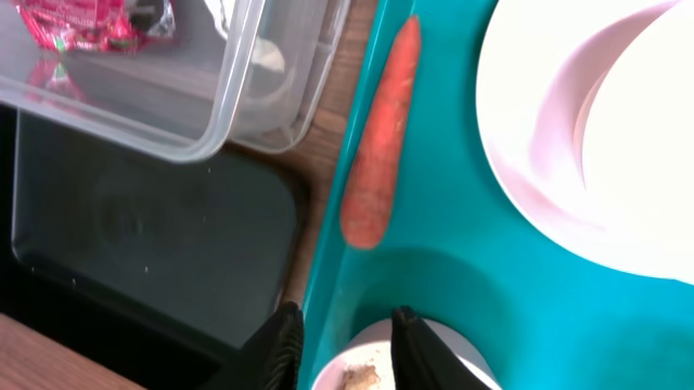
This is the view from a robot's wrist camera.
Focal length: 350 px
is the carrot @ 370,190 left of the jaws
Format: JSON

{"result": false}

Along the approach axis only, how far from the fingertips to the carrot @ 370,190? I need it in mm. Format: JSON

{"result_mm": 104}

